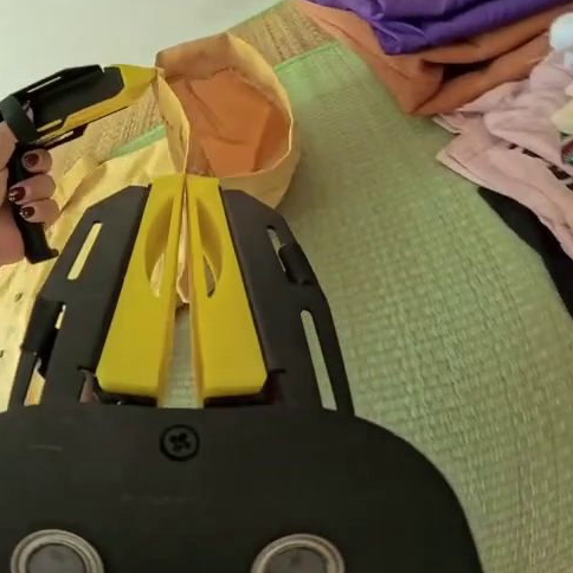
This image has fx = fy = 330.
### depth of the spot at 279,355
7.3 centimetres

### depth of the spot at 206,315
7.5 centimetres

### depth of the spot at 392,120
33.8 centimetres

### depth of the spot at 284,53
47.7 centimetres

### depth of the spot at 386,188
30.9 centimetres

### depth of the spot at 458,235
26.7 centimetres

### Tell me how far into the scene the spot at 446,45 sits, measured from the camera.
25.3 centimetres

